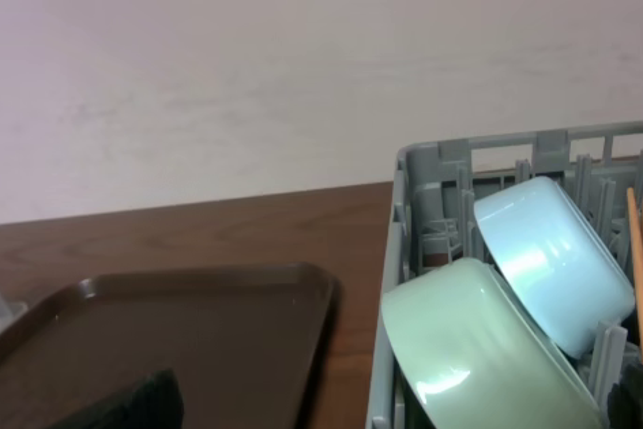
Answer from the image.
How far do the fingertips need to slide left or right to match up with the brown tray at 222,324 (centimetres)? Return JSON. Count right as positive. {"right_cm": -14.9}
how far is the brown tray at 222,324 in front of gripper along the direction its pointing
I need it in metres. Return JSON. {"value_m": 0.250}
